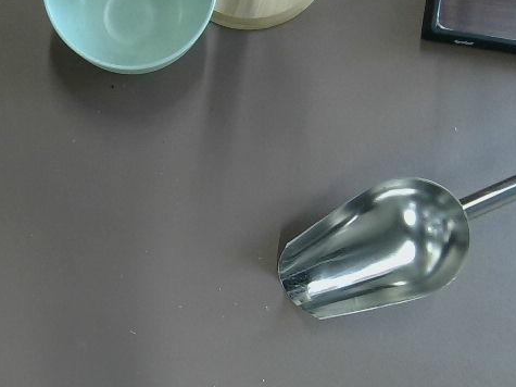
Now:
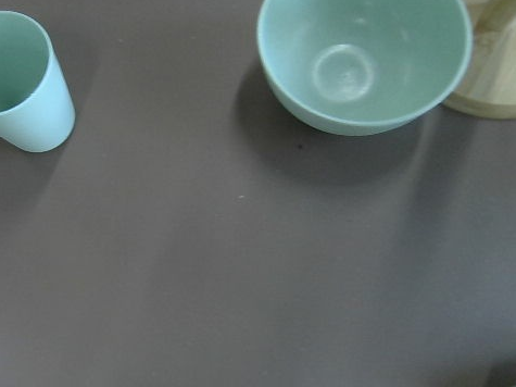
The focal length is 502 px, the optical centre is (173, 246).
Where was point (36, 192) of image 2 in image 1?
out of view
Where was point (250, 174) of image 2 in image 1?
[76, 119]
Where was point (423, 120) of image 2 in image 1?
[205, 41]
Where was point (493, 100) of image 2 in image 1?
[255, 15]
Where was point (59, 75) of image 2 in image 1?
out of view
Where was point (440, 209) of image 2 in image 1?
[229, 115]
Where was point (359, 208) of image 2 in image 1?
[168, 129]
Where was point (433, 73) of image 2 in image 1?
[196, 6]
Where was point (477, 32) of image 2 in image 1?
out of view
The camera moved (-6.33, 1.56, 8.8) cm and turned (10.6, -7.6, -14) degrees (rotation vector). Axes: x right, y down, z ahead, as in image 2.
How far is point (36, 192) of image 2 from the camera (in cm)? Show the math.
Same point in image 1: out of view, so can't triangulate
Depth ≈ 38.8 cm
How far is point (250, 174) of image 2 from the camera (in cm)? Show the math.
Same point in image 1: (76, 119)
Lens distortion: small
Corrected for the turn = (76, 119) rotated by (-10.6, 7.6, 14) degrees = (166, 204)
Parallax in x = 166 - 250 = -84 px
Pixels from centre = 166 - 173 = -7 px
Depth = (focal length × move right - pixels from centre × move ahead) / parallax = (502 × (-6.33) - (-7) × 8.8) / (-84) = (-3177.66 - (-61.6)) / (-84) = -3116.06 / (-84) = 37.1 cm
